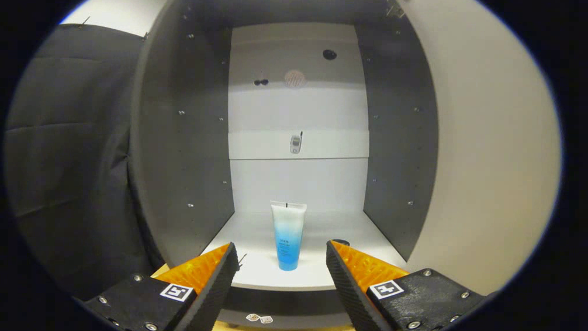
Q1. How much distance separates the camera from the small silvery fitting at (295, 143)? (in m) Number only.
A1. 0.503

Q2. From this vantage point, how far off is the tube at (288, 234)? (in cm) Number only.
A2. 24.2

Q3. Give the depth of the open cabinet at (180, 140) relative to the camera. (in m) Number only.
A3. 0.278

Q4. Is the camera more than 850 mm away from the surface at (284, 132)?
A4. no

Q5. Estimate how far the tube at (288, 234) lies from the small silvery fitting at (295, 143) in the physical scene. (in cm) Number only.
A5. 31.3

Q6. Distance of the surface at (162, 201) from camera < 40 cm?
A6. yes

